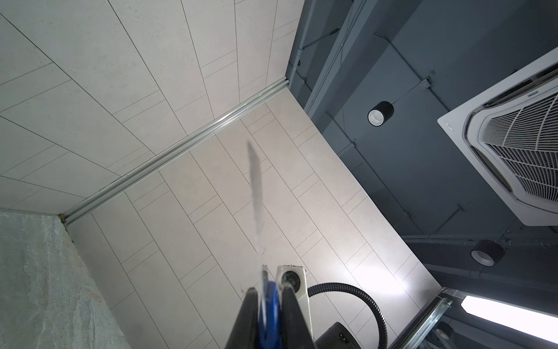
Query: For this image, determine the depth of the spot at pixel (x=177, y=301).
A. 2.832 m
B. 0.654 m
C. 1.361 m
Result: B
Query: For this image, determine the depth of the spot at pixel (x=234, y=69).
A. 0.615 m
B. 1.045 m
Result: A
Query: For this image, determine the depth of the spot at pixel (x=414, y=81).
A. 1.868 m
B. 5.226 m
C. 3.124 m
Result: A
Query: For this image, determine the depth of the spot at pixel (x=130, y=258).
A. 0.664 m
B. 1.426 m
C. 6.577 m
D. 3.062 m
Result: A
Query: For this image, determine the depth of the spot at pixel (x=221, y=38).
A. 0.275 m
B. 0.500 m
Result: B
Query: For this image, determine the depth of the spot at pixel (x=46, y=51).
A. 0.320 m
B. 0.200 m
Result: A
